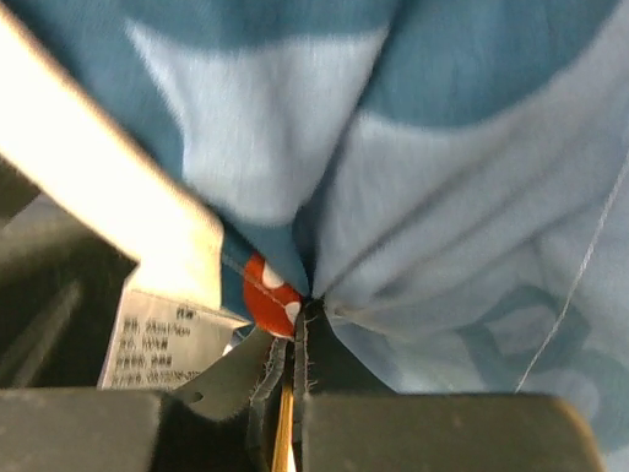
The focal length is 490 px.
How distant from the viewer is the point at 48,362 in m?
0.091

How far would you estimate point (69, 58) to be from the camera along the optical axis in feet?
0.256

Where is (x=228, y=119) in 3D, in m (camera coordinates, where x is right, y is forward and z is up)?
(-0.015, 0.083, 0.020)

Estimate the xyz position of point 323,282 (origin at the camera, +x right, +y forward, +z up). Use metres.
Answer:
(0.002, 0.118, -0.011)

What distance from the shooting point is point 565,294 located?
0.127m

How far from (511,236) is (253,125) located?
2.74 inches

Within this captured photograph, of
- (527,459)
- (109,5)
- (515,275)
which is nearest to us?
(527,459)

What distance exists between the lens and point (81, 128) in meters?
0.083

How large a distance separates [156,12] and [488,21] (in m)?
0.054

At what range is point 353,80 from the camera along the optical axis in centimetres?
8.2

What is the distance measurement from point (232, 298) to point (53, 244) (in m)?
0.038

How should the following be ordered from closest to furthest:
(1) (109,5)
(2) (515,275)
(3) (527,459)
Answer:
1. (3) (527,459)
2. (1) (109,5)
3. (2) (515,275)

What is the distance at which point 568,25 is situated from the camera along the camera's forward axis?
86mm

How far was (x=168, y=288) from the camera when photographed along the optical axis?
105 mm

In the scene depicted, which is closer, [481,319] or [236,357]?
[236,357]

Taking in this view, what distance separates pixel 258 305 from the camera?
11.3 centimetres

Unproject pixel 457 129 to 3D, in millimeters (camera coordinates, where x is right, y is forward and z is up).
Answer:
(27, 91, 20)

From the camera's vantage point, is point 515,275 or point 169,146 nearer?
point 169,146

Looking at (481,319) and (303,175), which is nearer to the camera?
(303,175)

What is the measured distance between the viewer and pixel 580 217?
0.118m

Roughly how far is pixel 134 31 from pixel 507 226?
0.291ft

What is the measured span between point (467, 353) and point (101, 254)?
0.101 meters
